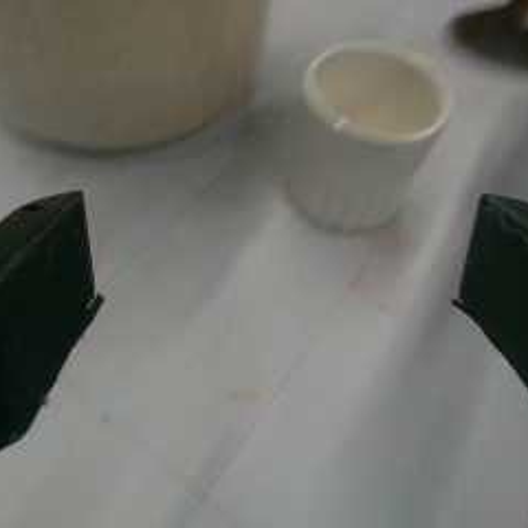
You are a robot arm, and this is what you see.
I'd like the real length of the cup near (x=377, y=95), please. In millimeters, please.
About 87 millimeters, I think.

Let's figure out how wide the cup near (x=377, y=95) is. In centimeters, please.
The cup near (x=377, y=95): about 5.7 centimeters.

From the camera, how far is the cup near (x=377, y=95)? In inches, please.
Close to 9.0 inches.

